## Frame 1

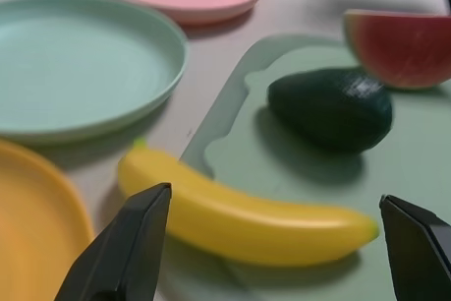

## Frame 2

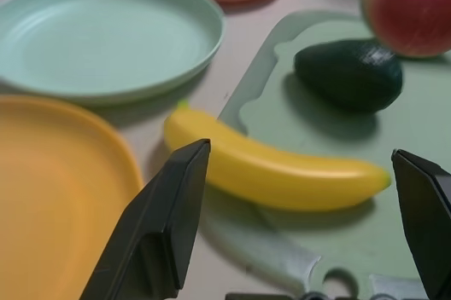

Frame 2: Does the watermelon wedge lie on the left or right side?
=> right
